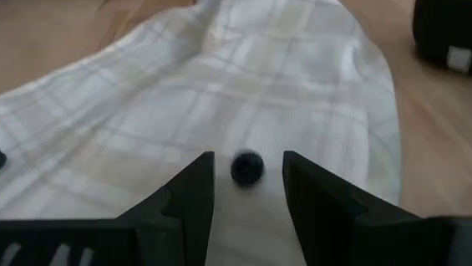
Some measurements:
Operator: alignment move for the small dark round berry seen at column 248, row 164, in centimetres?
Robot: 0.1 cm left, 0.5 cm down.
Operator: Along the direction of approach, how far does the small dark round berry seen at column 248, row 164 lie ahead of the tips, in centimetres?
Robot: 0.6 cm.
